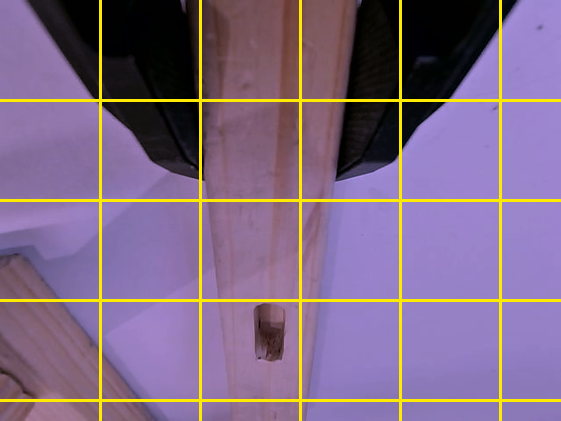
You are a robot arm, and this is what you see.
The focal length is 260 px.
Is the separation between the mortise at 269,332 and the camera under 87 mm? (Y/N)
N
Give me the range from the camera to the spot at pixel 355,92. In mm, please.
71 mm
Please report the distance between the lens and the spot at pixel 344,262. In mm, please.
130 mm
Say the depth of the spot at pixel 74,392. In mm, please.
154 mm
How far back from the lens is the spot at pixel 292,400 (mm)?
134 mm
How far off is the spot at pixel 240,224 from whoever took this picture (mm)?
88 mm
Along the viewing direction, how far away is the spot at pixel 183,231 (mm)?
122 mm
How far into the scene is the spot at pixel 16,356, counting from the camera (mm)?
134 mm
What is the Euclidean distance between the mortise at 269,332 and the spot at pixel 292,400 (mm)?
42 mm
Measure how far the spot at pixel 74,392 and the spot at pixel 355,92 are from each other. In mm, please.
218 mm
